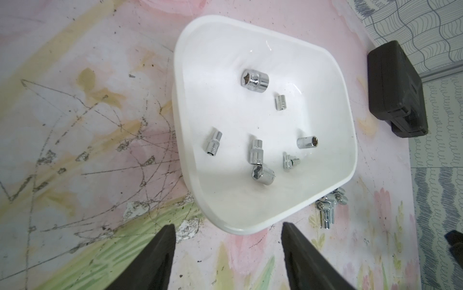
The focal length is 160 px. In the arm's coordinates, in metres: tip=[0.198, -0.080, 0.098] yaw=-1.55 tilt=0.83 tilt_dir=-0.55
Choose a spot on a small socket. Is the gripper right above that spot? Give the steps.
Small socket: pixel (307, 142)
Going straight down, the gripper lands at: (217, 227)
Offset right in the image ~ 0.179 m
Offset up in the image ~ 0.079 m
Image right, in the arm's axes = (cos(yaw), sin(yaw)) = (cos(-1.55), sin(-1.55)) = (0.021, -1.000)
Image up, in the arm's axes = (-sin(yaw), cos(yaw)) = (1.000, 0.021)
Move = offset right * image right + offset up * image up = 0.179 * (0.021, -1.000) + 0.079 * (1.000, 0.021) = (0.083, -0.177) m
Goal = tip + move = (0.198, -0.080) + (0.083, -0.177) = (0.281, -0.257) m
Distance to move = sqrt(0.083**2 + (-0.177)**2) = 0.195 m
Lined up (within 0.02 m)? 0.195 >= 0.02, so no
